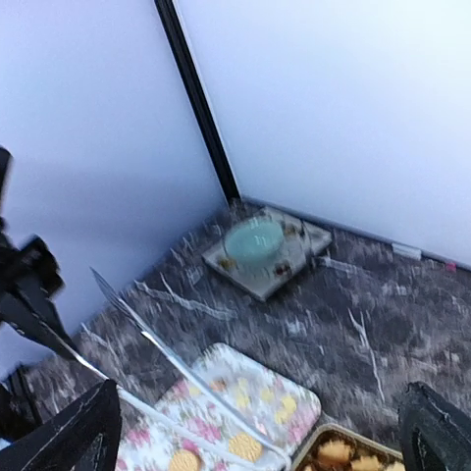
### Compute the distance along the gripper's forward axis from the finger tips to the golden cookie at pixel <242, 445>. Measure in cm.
Approx. 16 centimeters.

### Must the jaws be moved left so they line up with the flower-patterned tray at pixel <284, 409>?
no

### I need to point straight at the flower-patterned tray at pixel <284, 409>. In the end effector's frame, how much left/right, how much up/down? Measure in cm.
Move 3 centimeters to the right and 31 centimeters down.

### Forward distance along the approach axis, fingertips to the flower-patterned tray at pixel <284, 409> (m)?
0.22 meters in the pointing direction.

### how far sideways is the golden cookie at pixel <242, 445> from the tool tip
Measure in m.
Close to 0.02 meters to the left.

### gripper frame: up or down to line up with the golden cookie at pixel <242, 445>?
To aim directly at the golden cookie at pixel <242, 445>, the end effector must shift, in its own frame, down.

